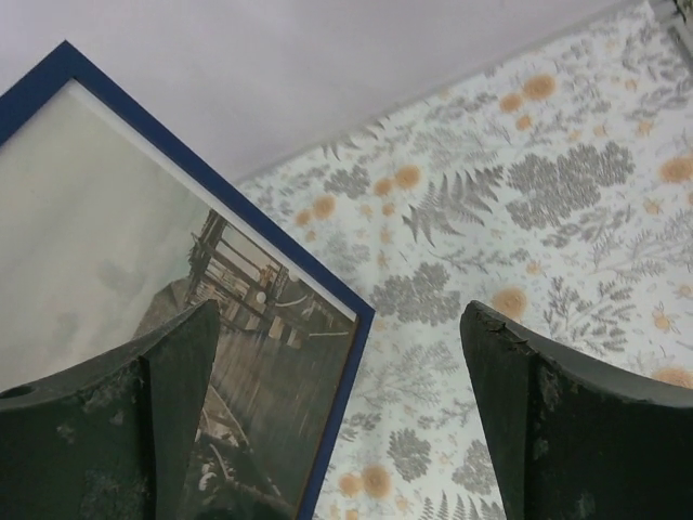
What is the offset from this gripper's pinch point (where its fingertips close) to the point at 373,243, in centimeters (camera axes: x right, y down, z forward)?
(4.5, -4.5, 49.2)

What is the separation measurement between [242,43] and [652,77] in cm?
51.9

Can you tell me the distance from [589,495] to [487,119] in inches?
23.90

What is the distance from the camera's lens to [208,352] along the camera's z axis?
138 millimetres

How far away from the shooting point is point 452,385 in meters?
0.538

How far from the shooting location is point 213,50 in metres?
0.552

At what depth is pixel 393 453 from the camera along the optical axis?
0.549 m

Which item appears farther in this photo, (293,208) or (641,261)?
(293,208)

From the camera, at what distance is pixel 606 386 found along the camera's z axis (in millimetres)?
75

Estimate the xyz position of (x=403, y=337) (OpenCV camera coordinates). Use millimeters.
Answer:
(81, 104, 583)

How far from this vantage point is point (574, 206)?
52.4cm

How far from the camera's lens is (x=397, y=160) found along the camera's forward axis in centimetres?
65.8

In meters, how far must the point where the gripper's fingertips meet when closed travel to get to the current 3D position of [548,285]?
0.443

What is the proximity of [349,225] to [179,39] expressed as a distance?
0.340 metres

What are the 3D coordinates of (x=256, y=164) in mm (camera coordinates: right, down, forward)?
(-163, -180, 781)

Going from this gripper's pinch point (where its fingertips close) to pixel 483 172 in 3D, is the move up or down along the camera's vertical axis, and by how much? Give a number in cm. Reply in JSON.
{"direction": "up", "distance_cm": 14.1}

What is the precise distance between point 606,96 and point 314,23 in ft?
1.266

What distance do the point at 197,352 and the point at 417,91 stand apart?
0.633 m

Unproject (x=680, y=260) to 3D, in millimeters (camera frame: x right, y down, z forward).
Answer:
(368, -1, 460)

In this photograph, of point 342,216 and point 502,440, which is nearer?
point 502,440

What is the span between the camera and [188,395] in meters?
0.120

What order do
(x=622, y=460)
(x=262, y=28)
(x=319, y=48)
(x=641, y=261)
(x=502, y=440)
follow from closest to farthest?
(x=622, y=460), (x=502, y=440), (x=641, y=261), (x=262, y=28), (x=319, y=48)

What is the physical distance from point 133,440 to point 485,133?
0.611 m

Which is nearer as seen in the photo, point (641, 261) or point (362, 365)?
point (641, 261)

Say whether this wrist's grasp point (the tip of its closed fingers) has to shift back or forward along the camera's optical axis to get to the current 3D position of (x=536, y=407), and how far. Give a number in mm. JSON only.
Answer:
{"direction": "back", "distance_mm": 56}

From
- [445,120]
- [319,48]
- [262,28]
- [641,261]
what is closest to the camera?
[641,261]

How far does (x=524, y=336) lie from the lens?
0.109 m
